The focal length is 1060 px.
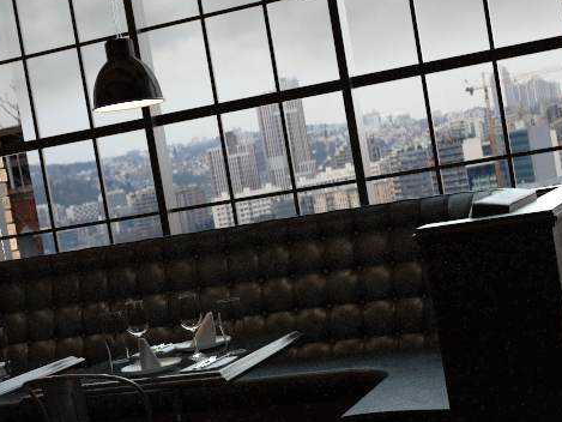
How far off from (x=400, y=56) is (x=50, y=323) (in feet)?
7.97

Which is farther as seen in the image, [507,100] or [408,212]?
[507,100]

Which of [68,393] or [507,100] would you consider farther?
[507,100]

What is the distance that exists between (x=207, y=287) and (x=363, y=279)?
0.87m

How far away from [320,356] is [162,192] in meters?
1.55

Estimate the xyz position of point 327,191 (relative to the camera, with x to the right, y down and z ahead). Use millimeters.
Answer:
(263, -110, 5973)

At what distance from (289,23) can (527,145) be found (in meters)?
1.49

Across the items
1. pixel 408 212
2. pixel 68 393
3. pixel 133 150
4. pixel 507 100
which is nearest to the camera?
pixel 68 393

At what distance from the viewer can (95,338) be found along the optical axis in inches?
229

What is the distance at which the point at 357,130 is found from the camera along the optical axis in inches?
229

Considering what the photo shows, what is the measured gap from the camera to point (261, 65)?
6.06 m

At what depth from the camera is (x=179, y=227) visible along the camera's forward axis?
20.7 ft

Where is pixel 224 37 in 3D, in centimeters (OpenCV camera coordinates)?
(-32, -99, 612)

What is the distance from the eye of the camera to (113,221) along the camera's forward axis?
6.46 m

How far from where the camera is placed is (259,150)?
610cm

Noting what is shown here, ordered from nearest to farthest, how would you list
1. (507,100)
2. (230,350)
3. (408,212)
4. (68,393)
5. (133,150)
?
(68,393)
(230,350)
(408,212)
(507,100)
(133,150)

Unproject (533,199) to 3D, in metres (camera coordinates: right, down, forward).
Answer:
(1.00, -0.04, 4.17)

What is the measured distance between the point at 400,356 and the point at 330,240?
80cm

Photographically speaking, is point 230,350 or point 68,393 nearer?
point 68,393

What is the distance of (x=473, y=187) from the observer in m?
5.68

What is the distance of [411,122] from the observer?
577 cm

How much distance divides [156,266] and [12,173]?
1.50 metres

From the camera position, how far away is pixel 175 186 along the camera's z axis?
631cm
